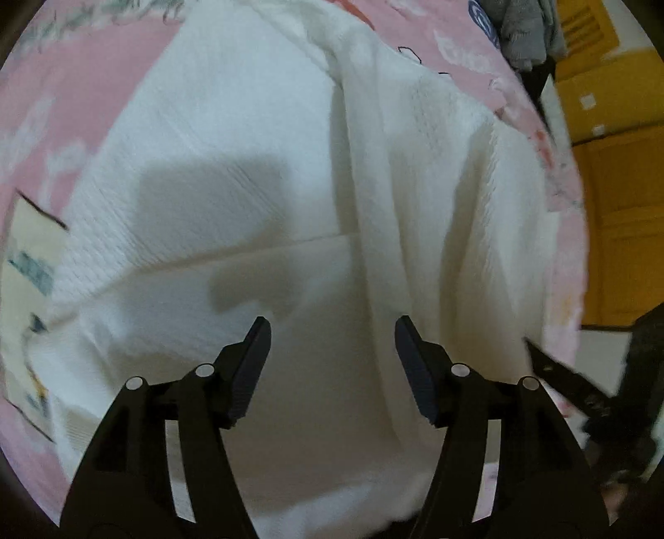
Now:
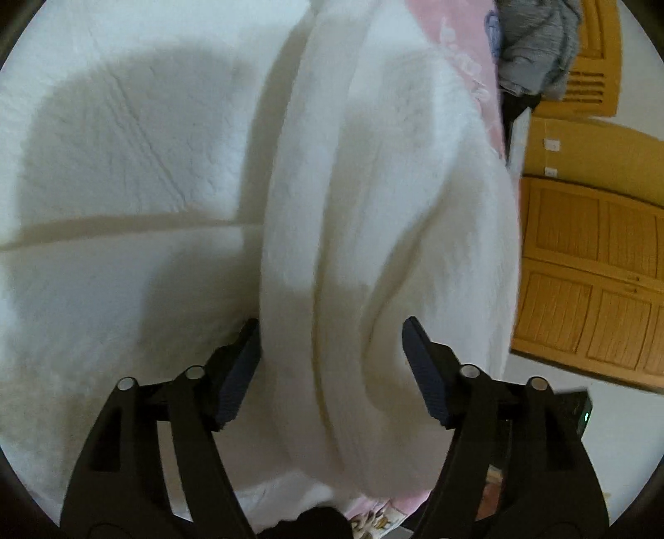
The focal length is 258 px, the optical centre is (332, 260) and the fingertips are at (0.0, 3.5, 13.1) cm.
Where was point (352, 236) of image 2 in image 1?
[414, 232]
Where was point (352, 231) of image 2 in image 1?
[413, 228]
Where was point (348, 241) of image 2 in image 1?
[411, 240]
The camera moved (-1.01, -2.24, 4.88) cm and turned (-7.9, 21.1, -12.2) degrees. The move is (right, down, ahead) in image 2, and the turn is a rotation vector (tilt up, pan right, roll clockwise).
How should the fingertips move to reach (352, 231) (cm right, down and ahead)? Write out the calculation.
In image 1: (413, 228)
Lens distortion: too large to triangulate
Depth: about 12.1 cm
Right of the camera = (x - centre x) * depth / focal length = (352 - 332) * 12.1 / 258 = 0.9 cm
Down from the camera = (y - centre y) * depth / focal length = (231 - 260) * 12.1 / 258 = -1.4 cm
From the fingertips = (right, down, depth) - fingertips = (0.9, -1.4, 12.1) - (0.0, 3.5, 13.1) = (0.9, -4.9, -1.0) cm
Would the fingertips close on that exact spot? no
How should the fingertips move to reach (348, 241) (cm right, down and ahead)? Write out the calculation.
In image 1: (411, 240)
Lens distortion: small
Without the rotation = (411, 240) rotated by (7.9, -21.1, 12.2) degrees = (321, 212)
Disparity in y = 212 - 241 = -29 px
Pixels from centre = 212 - 260 = -48 px
Depth = (focal length * move down - pixels from centre * move ahead) / disparity = (258 * (-2.24) - (-48) * 4.88) / (-29) = (-577.92 - (-234.24)) / (-29) = -343.68 / (-29) = 11.9 cm
Right of the camera = (x - centre x) * depth / focal length = (348 - 332) * 11.9 / 258 = 0.7 cm
Down from the camera = (y - centre y) * depth / focal length = (241 - 260) * 11.9 / 258 = -0.9 cm
From the fingertips = (right, down, depth) - fingertips = (0.7, -0.9, 11.9) - (0.0, 3.5, 13.1) = (0.7, -4.4, -1.2) cm
Would the fingertips close on that exact spot? no
